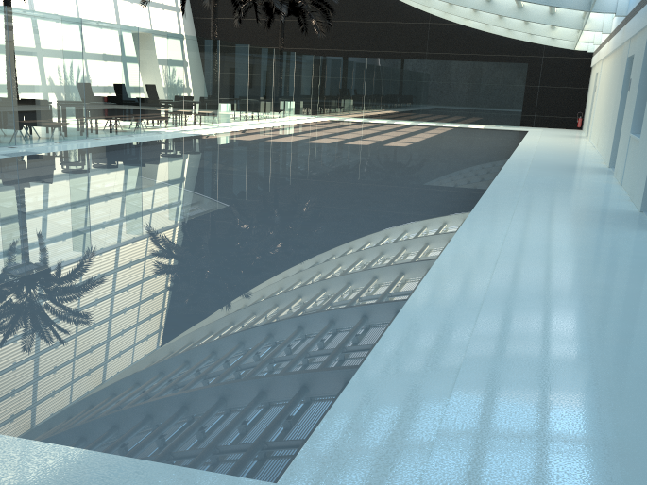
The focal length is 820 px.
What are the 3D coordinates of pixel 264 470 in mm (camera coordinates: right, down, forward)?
(-241, 940, 3318)

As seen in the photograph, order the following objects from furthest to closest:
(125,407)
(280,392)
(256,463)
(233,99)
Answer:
(233,99)
(280,392)
(125,407)
(256,463)

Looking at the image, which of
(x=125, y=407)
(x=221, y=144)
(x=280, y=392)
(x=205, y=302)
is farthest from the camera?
(x=221, y=144)

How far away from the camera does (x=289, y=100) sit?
1404 inches

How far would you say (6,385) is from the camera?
13.5ft

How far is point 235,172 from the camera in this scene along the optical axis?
14809 mm

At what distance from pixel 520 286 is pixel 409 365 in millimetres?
2365

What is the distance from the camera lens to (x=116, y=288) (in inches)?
245

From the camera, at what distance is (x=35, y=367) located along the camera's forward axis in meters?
4.40

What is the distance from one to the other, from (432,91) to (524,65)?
4.03 metres

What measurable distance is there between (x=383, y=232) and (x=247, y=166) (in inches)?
276

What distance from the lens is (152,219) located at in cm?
943

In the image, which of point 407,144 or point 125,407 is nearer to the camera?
point 125,407

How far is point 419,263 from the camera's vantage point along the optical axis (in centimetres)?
772

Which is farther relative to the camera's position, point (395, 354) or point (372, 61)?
point (372, 61)

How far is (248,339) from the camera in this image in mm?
5124

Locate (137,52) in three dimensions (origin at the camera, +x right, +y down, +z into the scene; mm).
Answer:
(-4847, -4868, 22359)

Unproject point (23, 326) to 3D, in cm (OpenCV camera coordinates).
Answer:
(-190, 52, 513)

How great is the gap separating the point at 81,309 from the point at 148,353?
1067mm

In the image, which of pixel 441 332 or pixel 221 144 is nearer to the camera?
pixel 441 332

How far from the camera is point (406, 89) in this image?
128 feet

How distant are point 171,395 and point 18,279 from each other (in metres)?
2.79

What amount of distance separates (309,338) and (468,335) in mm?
1046
